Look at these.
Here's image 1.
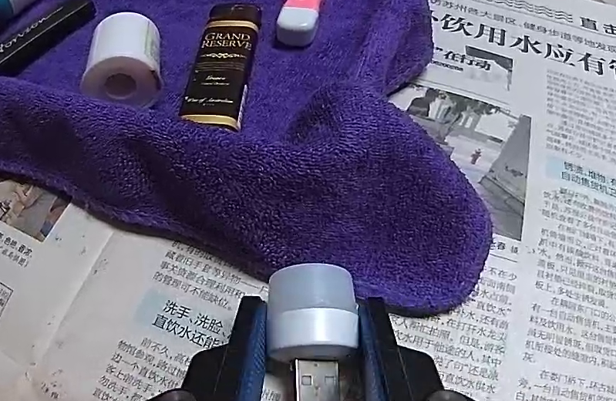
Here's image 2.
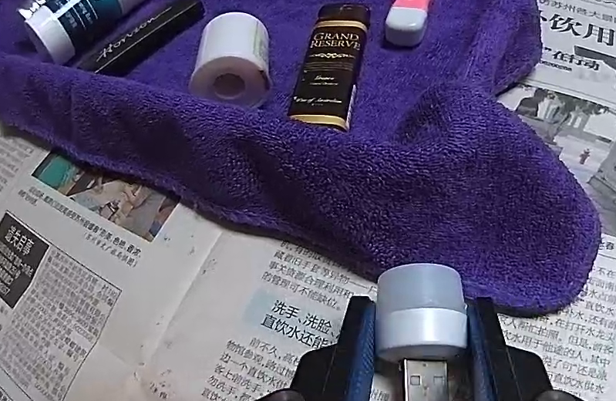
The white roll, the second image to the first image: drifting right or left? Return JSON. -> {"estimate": "left"}
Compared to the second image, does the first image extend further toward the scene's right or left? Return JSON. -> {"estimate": "right"}
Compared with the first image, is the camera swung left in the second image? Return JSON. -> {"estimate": "yes"}
